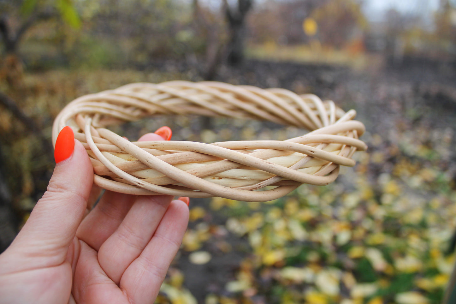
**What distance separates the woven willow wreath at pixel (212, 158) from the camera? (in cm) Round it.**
14

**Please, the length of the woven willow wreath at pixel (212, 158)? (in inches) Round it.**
6

